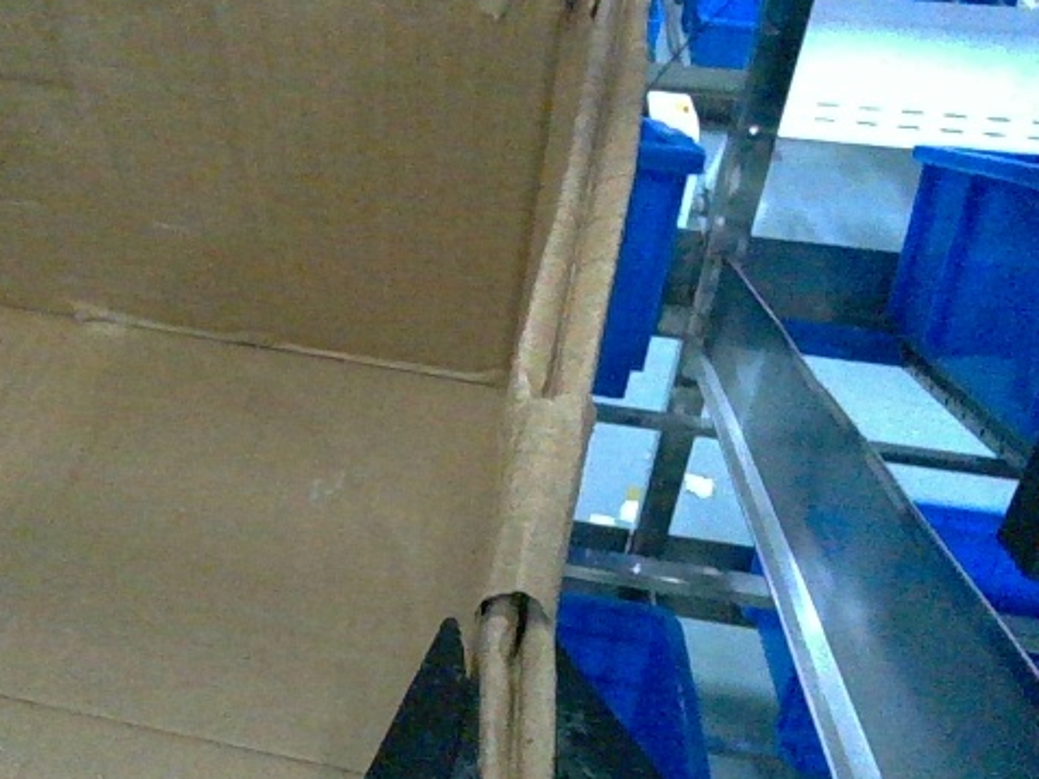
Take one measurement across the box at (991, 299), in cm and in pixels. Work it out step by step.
True size ~ 20.6 cm
Edge pixels: (982, 409), (1003, 155)
Size in the image = sqrt((1003 - 982)**2 + (409 - 155)**2) = 255 px
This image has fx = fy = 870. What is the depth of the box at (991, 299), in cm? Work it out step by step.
Depth = focal length * true size / size in the image = 870 * 20.6 / 255 = 70.3 cm
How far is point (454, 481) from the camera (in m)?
0.293
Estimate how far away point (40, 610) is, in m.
0.272
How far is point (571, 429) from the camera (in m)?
0.093
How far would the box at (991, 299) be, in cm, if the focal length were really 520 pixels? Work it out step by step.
Depth = focal length * true size / size in the image = 520 * 20.6 / 255 = 42.0 cm
